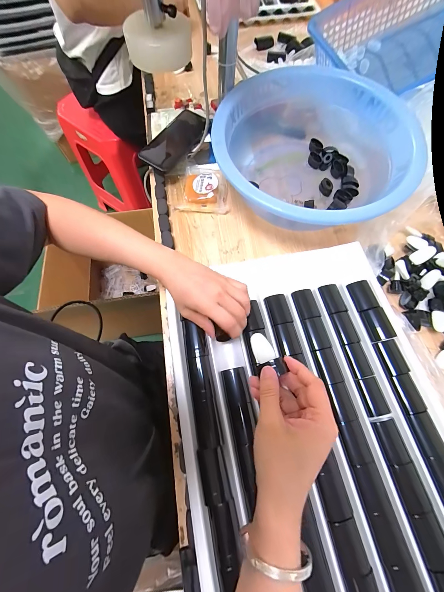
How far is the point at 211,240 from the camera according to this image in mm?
443

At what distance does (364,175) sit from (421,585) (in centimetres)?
60.8

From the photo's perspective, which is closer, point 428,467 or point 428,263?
point 428,467

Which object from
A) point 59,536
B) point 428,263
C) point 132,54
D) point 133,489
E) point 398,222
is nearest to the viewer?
point 59,536

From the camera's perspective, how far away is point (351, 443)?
11.83 inches

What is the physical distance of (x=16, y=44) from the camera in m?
0.887

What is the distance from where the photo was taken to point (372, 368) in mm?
337

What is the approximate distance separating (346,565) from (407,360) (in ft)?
0.822

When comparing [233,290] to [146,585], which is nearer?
[233,290]

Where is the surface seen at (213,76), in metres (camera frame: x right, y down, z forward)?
(-0.028, -0.713, 0.753)

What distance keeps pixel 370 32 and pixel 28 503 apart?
1.100m

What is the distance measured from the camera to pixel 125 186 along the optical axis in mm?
997

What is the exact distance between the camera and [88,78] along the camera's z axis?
667 mm

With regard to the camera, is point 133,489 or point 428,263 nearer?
point 133,489

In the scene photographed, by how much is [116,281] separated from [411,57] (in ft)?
4.140

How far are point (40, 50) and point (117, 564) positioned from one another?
5.184ft

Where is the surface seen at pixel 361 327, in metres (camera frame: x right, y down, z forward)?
(0.210, 0.047, 0.362)

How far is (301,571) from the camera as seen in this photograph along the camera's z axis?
178 mm

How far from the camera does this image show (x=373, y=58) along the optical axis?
0.609 metres

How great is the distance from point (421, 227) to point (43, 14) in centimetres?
149.1

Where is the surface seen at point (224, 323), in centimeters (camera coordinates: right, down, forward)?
(0.3, 3.2, 28.2)

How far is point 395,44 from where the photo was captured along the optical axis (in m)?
0.611

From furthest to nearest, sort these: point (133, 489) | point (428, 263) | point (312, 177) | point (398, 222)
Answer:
point (312, 177) > point (398, 222) > point (428, 263) > point (133, 489)
